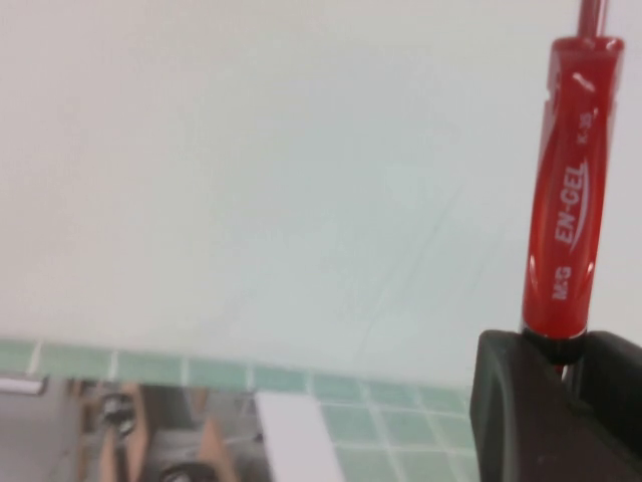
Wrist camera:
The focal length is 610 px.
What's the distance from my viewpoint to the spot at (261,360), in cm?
about 53.6 cm

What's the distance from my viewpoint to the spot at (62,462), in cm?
about 37.7 cm

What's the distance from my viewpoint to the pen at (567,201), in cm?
about 11.0 cm

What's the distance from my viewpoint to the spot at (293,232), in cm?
about 47.6 cm

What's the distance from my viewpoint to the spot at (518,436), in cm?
about 7.5 cm

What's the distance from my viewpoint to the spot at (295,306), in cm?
about 51.4 cm

